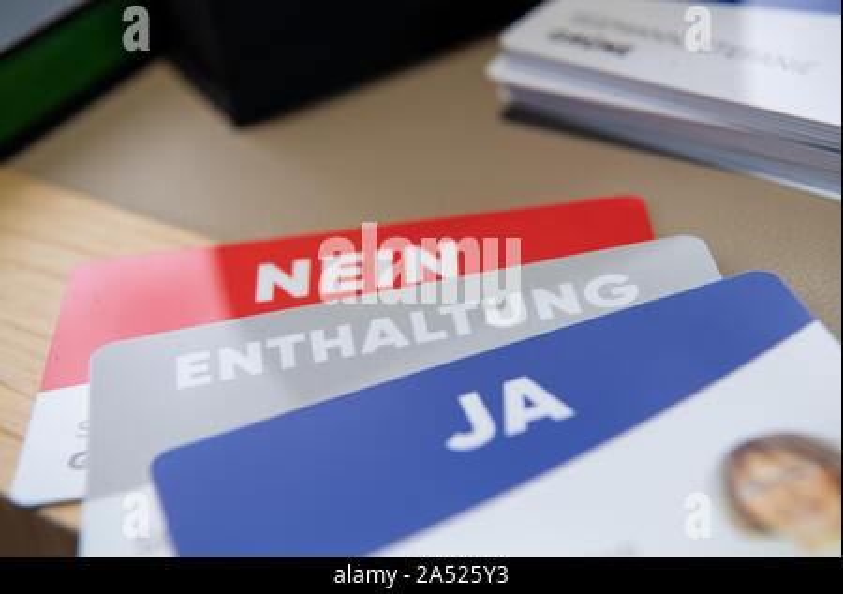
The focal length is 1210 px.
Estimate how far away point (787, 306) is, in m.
0.15
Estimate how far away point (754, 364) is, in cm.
14.7
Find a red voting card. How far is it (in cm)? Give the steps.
Location: (248, 293)
Endpoints: (45, 377), (630, 197)
Apparent span = sqrt((630 - 45)^2 + (377 - 197)^2) = 612 px
Real span ≈ 8.5 cm
Distance = focal length * real span / apparent span = 1210 * 8.5 / 612 = 16.8 cm
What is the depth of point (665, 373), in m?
0.15
